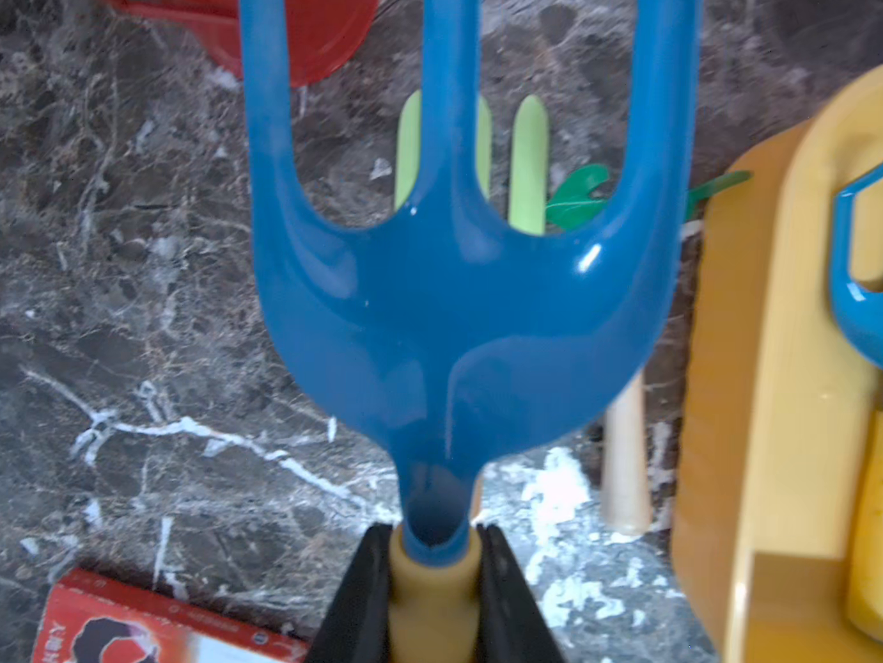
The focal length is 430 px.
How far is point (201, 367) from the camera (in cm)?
21.5
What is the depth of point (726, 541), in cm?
15.7
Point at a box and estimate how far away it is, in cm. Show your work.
Location: (122, 637)
Endpoints: (39, 630), (263, 630)
Span in the image = 263 - 39 = 224 px
Physical span ≈ 10.8 cm
Distance = focal length · physical span / span in the image = 430 · 10.8 / 224 = 20.7 cm
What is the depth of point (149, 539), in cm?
22.5
